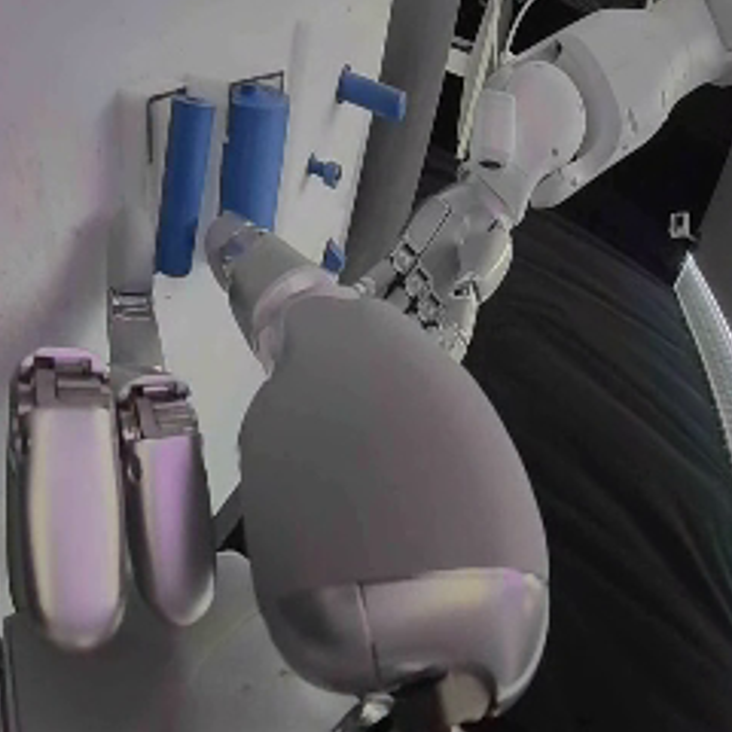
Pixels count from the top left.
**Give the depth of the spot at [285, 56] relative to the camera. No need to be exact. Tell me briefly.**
The depth is 18cm.

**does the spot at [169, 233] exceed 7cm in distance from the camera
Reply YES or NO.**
YES

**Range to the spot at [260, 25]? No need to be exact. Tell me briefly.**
Maybe 16cm.

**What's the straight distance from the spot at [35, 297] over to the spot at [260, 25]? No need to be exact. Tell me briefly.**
My estimate is 14cm.

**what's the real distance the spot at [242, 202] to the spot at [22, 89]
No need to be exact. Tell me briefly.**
Approximately 9cm.

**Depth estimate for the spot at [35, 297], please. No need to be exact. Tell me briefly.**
Estimated at 10cm.

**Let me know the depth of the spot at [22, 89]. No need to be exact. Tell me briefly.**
The camera is 7cm from the spot at [22, 89].

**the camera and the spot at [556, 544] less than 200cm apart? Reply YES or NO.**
YES

